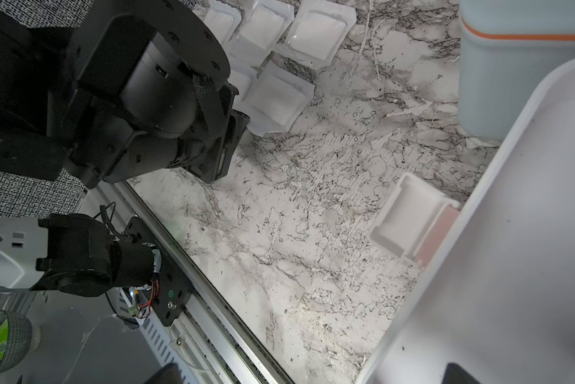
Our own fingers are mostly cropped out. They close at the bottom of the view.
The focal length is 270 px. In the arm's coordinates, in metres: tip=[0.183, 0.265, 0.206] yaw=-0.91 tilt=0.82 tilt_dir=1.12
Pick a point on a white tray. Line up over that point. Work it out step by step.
White tray: at (558, 297)
Going straight down, the gripper lands at: (363, 353)
Error right in the picture ~ 0.098 m
Error up in the picture ~ 0.029 m
Picture right, in the arm's axes = (cos(yaw), sin(yaw)) = (cos(-0.91), sin(-0.91)) = (0.614, -0.790)
Picture up, in the arm's axes = (-sin(yaw), cos(yaw)) = (0.790, 0.614)
Move = error right * picture right + error up * picture up = 0.098 * (0.614, -0.790) + 0.029 * (0.790, 0.614) = (0.083, -0.060) m
New position = tip + move = (0.183, 0.265) + (0.083, -0.060) = (0.266, 0.205) m
Length of the move = sqrt(0.083**2 + (-0.060)**2) = 0.102 m
Lined up before moving (within 0.02 m)? 0.102 >= 0.02, so no
